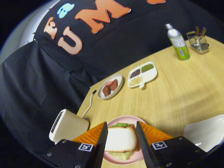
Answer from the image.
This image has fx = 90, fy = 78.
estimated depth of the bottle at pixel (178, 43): 0.218 metres
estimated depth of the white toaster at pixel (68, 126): 0.313 metres
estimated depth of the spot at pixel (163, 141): 0.060 metres
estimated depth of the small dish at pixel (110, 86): 0.534 metres
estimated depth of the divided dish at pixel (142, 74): 0.402 metres
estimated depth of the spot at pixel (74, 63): 0.974 metres
